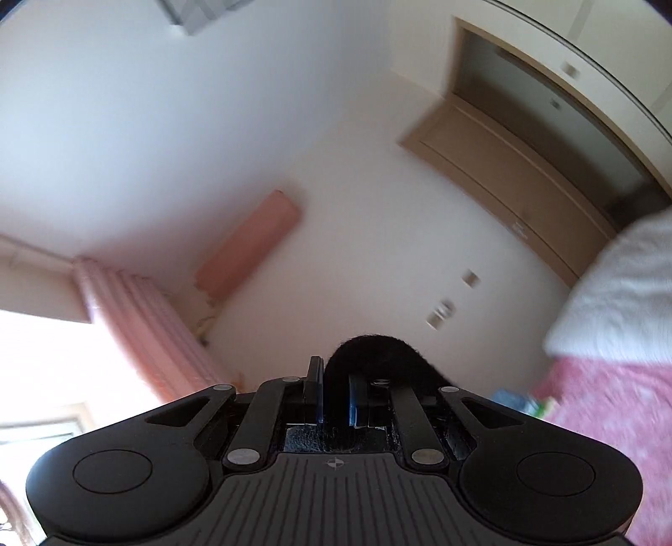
Q: Find out if the door at (508, 185) is farther than 9.3 feet from the camera
A: No.
Q: Find out if the small wall plates at (441, 313) is farther than 3 feet from the camera
A: Yes.
Q: Find out if the surface at (472, 111) is farther than 14 feet from the camera
A: No.
Q: Find out if the surface at (497, 370) is farther than 3 feet from the camera
A: Yes.
Q: Find out if the surface at (326, 334) is farther than 5 feet from the camera
A: Yes.
Q: Find out if the surface at (329, 136) is farther than 5.5 feet from the camera
A: Yes.
